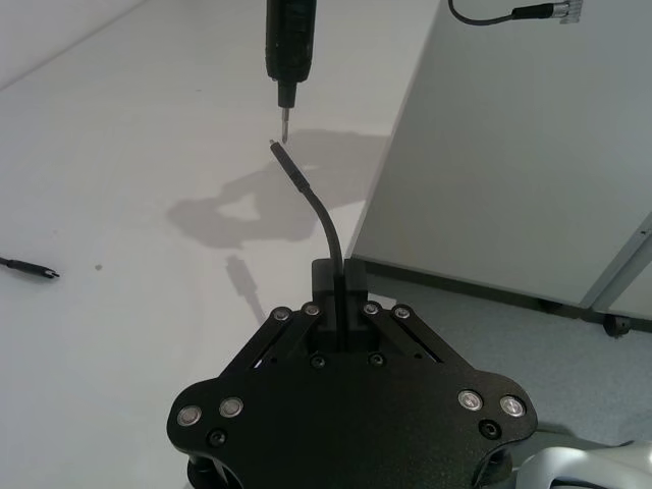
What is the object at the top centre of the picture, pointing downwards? It is a black screwdriver-like tool with a thin metal tip.
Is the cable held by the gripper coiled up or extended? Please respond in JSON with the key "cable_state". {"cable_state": "extended"}
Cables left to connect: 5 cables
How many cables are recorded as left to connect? 5 cables
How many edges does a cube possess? A cube possesses twelve edges.
What depth does the camera see the spot at 334,400 at? Round it. 11 centimetres
What is the distance between the camera and the spot at 157,76? Round it. 52 centimetres
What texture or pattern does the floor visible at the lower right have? A fine speckled grey texture
What's the z-distance of the point at 530,153 from the camera? Round it. 90 centimetres
